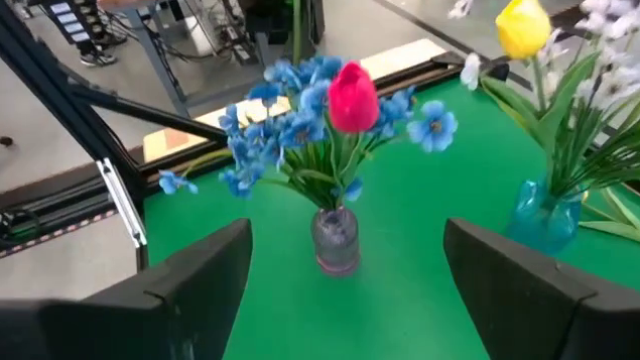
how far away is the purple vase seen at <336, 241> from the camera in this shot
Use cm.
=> 41.3 centimeters.
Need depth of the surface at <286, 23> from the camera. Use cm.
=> 42.3 centimeters.
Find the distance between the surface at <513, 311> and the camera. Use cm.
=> 7.5 centimeters.
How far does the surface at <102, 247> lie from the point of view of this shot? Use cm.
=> 55.3 centimeters.
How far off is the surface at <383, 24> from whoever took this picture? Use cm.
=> 285.2 centimeters.
